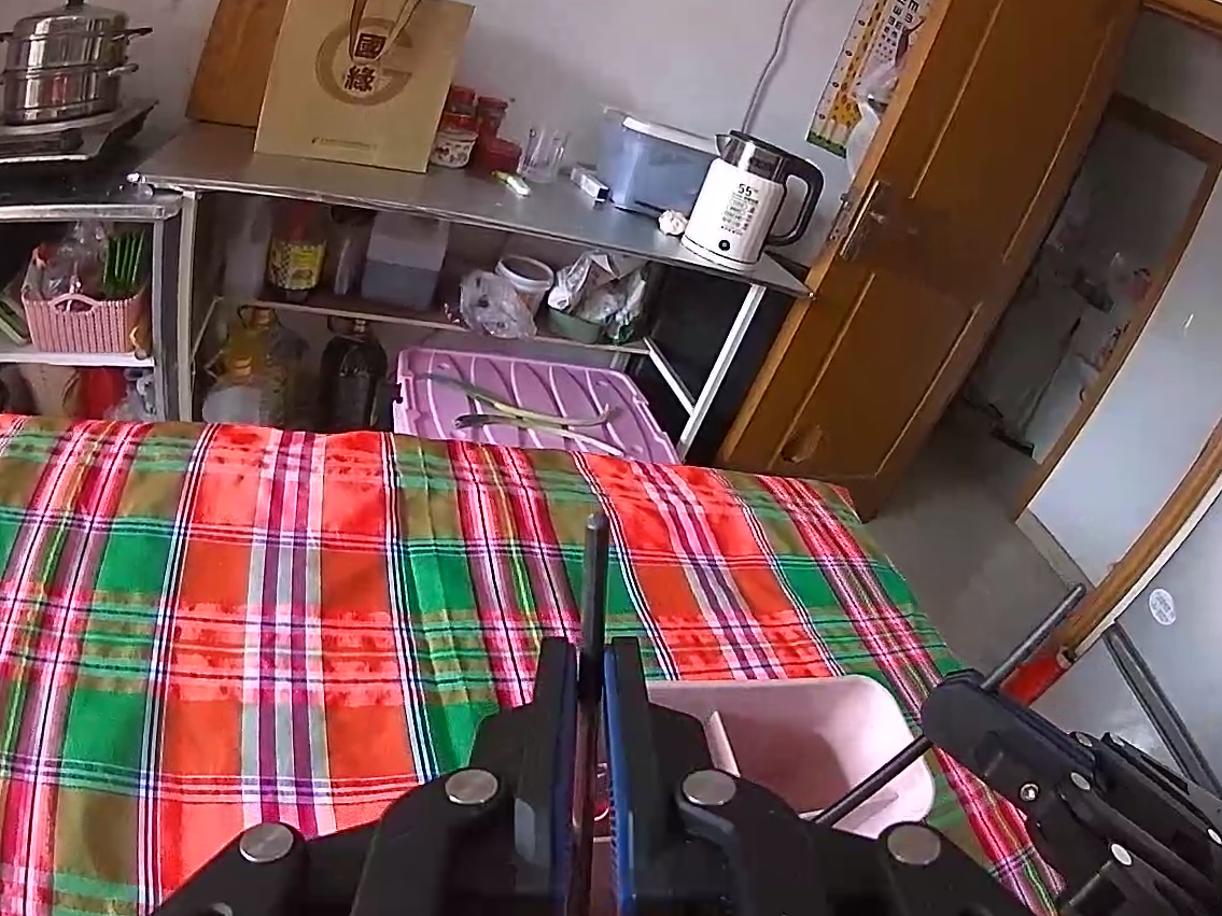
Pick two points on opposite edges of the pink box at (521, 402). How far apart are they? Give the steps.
Physical size ~ 53.6 cm
Endpoints: (398, 389), (653, 416)
Apparent size = sqrt((653 - 398)**2 + (416 - 389)**2) = 256 px
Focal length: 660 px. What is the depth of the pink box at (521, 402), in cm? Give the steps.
Depth = focal length * physical size / apparent size = 660 * 53.6 / 256 = 138.2 cm
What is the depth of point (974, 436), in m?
3.228
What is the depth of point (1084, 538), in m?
2.271
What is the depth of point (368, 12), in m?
0.802
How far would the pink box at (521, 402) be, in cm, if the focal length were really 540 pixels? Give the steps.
Depth = focal length * physical size / apparent size = 540 * 53.6 / 256 = 113.1 cm
